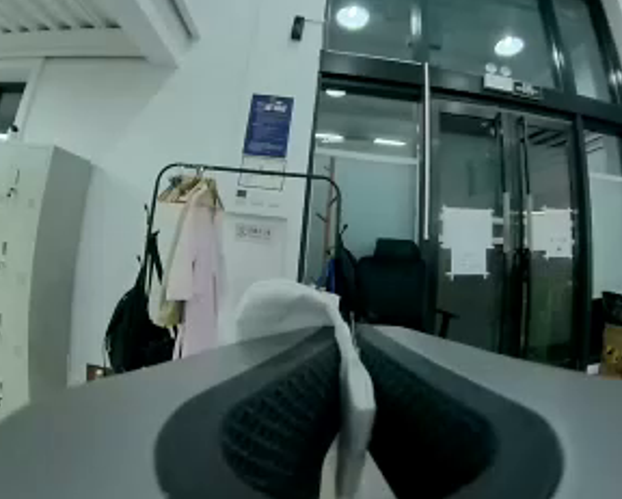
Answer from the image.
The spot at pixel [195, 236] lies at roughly 156.4 cm from the camera.
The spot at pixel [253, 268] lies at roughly 218.5 cm from the camera.
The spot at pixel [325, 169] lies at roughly 252.7 cm from the camera.
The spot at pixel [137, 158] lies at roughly 212.9 cm from the camera.
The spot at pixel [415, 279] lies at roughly 234.6 cm from the camera.
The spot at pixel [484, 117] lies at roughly 250.1 cm from the camera.
